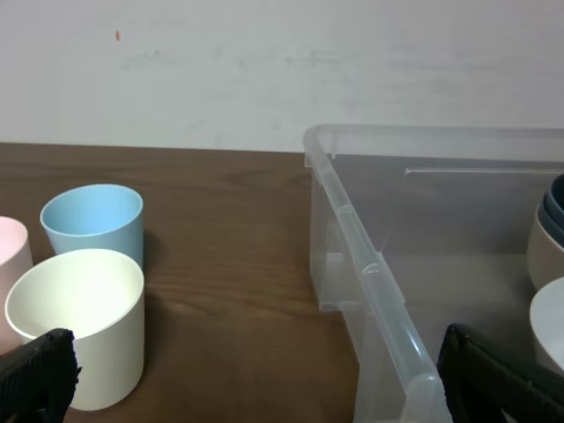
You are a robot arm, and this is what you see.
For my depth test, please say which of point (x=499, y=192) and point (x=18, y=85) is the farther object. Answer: point (x=18, y=85)
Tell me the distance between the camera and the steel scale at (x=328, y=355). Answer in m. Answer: no steel scale visible
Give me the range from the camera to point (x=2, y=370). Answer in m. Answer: 0.066 m
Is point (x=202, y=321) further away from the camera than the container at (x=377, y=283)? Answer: yes
